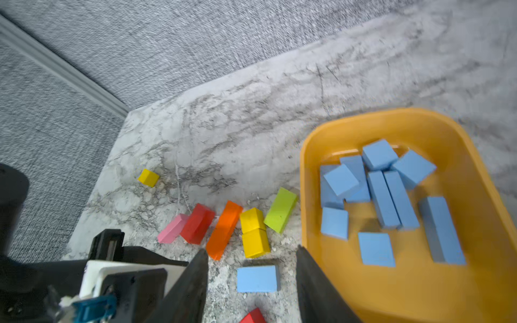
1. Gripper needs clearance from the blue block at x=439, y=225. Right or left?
left
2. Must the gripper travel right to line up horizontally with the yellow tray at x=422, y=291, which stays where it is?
yes
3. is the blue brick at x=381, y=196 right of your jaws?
yes
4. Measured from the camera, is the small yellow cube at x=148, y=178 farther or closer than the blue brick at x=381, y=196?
farther
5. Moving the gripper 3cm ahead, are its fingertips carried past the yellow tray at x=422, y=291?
no
